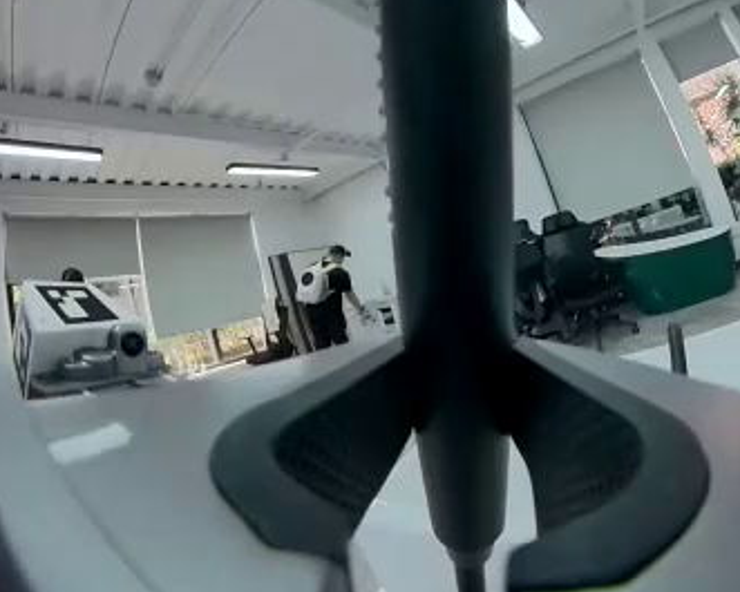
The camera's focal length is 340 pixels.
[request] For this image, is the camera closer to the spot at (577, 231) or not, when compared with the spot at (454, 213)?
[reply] No.
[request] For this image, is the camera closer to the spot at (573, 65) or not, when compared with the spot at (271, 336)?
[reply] Yes.
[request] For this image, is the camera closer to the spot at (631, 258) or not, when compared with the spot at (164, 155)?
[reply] Yes.
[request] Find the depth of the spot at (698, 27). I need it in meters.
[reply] 1.56
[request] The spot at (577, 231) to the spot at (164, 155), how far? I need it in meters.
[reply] 4.44
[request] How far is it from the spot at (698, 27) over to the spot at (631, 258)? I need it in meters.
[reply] 2.68
